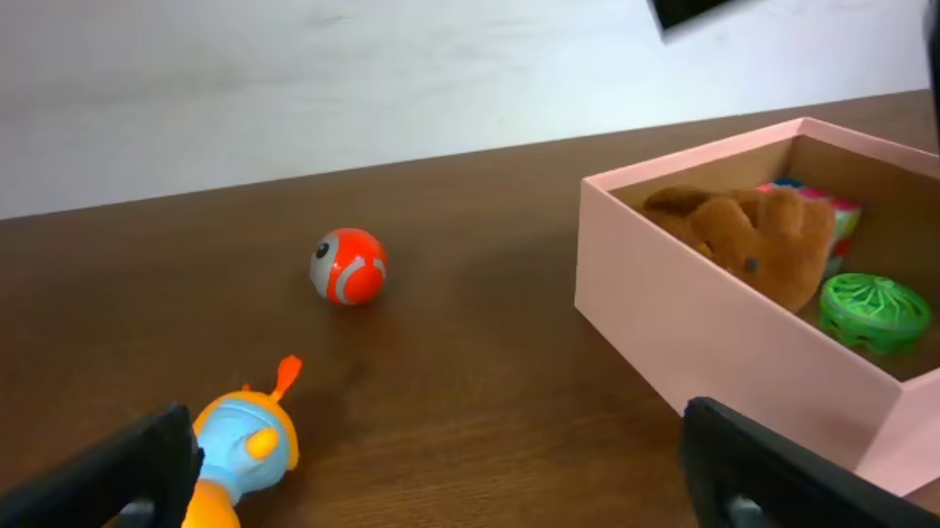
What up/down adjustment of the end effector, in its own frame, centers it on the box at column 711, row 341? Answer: down: 0.079 m
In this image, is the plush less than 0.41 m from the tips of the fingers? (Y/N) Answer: Y
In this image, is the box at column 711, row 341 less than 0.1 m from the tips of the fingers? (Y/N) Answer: N
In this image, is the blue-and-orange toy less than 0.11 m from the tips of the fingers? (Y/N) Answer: N
